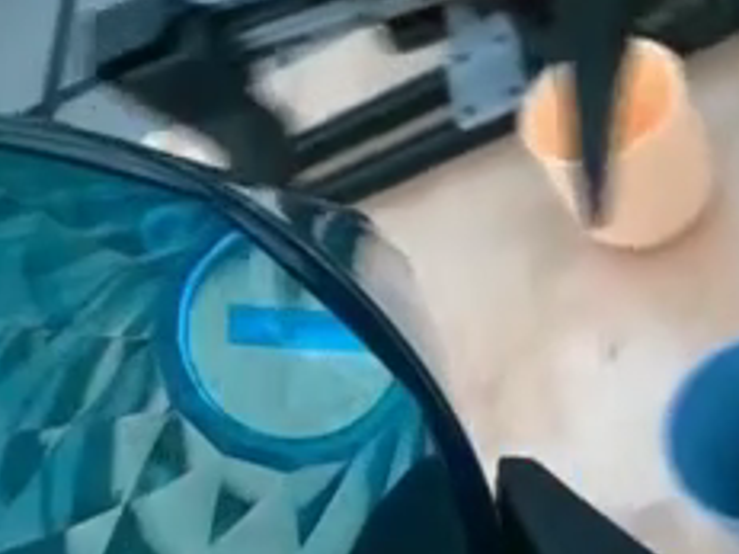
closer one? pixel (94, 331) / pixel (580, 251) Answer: pixel (94, 331)
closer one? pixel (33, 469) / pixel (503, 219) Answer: pixel (33, 469)
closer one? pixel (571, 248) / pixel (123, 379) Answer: pixel (123, 379)
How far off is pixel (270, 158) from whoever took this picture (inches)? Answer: 12.1
